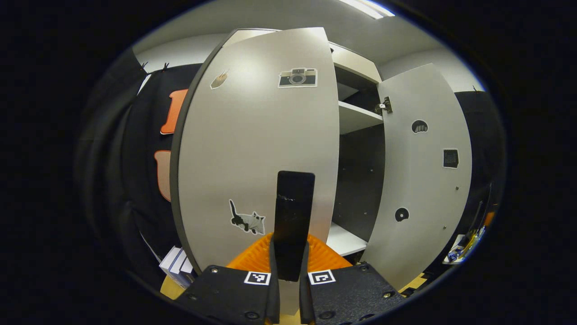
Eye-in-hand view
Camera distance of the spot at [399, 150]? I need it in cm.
That's 16.4cm.

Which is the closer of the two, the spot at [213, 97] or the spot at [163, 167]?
The spot at [213, 97] is closer to the camera.

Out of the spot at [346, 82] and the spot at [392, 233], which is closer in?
Going with the spot at [392, 233].

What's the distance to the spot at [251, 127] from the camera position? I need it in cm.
The camera is 14.5cm from the spot at [251, 127].

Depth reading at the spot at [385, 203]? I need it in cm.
It's roughly 18.4cm from the lens.

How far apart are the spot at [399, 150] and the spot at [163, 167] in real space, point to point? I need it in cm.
My estimate is 89.1cm.

